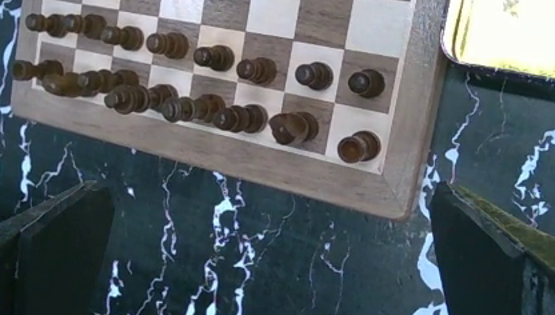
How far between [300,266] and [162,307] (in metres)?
0.110

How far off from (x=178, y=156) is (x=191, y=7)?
0.092m

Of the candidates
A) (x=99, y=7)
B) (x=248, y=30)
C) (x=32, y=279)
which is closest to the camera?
(x=32, y=279)

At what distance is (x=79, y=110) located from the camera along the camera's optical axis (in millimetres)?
388

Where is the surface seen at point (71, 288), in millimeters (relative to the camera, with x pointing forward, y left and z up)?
(128, 44, -28)

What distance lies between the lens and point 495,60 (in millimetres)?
303

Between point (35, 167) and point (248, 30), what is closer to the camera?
point (248, 30)

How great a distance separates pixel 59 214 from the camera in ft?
0.396

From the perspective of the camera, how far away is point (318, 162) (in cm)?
32.5

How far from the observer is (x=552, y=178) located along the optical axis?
0.986ft

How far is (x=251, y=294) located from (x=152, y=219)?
8.6cm

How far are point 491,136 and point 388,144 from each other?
0.057m

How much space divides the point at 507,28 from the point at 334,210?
142 mm

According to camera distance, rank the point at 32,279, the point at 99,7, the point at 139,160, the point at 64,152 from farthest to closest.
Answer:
1. the point at 64,152
2. the point at 139,160
3. the point at 99,7
4. the point at 32,279

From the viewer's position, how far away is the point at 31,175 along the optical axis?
444 mm

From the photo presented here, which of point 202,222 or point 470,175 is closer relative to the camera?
point 470,175

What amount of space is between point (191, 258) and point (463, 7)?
0.767ft

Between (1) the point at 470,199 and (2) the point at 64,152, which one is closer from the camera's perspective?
(1) the point at 470,199

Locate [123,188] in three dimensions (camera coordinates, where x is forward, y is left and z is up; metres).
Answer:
(0.411, 0.108, -0.021)

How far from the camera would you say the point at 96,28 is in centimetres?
37.0

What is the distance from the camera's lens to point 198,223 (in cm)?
38.9

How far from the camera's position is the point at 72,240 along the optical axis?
0.416 feet

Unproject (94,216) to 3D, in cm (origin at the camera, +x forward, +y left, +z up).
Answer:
(14.1, 4.4, -1.4)
